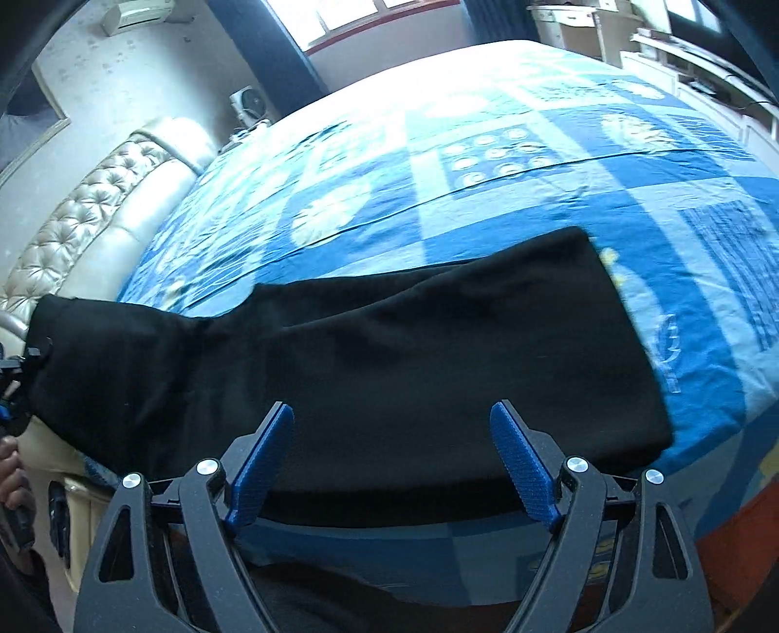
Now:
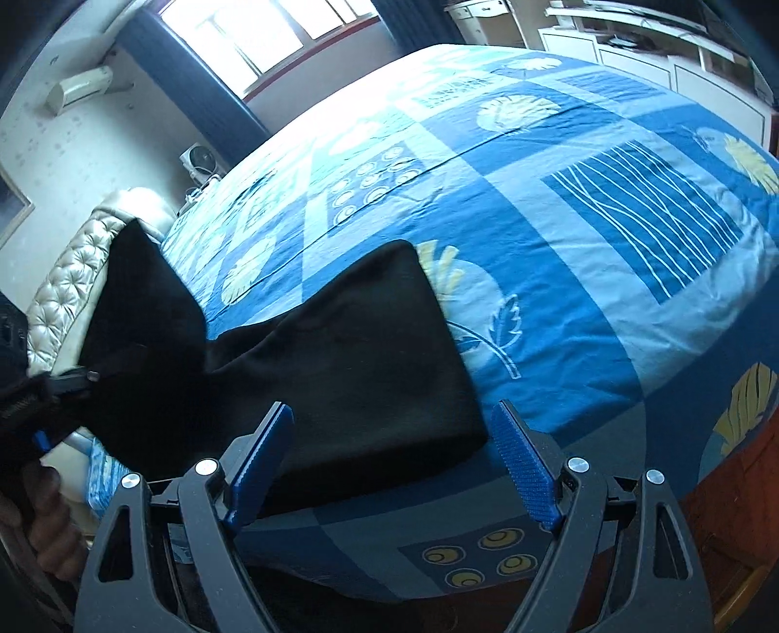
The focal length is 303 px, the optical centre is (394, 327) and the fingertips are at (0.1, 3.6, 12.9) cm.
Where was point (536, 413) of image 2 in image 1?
[686, 426]
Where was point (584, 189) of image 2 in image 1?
[710, 233]
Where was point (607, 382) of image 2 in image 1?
[730, 408]
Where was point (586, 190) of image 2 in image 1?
[712, 235]
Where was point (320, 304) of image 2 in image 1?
[490, 272]
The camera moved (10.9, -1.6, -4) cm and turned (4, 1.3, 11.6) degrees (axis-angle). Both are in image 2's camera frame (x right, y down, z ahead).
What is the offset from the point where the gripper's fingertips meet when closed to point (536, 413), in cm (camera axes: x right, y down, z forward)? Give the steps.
Match in image 1: (686, 426)
Lens distortion: too large to triangulate
Depth by eye ≈ 15.2 cm
Right of the camera ≈ 8.0 cm
Down from the camera ≈ 4.8 cm
From the fingertips = (right, down, depth) - fingertips = (8.0, 4.8, 15.2) - (0.1, 3.6, 12.9) = (7.9, 1.2, 2.3) cm
Between the fingers? no
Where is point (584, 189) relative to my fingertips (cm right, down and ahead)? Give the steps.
Match in image 1: (710, 233)
Lens distortion: too large to triangulate
Depth by eye ≈ 20.2 cm
Right of the camera ≈ 16.3 cm
Down from the camera ≈ -11.9 cm
From the fingertips = (right, down, depth) - fingertips = (16.3, -11.9, 20.2) - (0.1, 3.6, 12.9) = (16.2, -15.5, 7.3) cm
Between the fingers? no
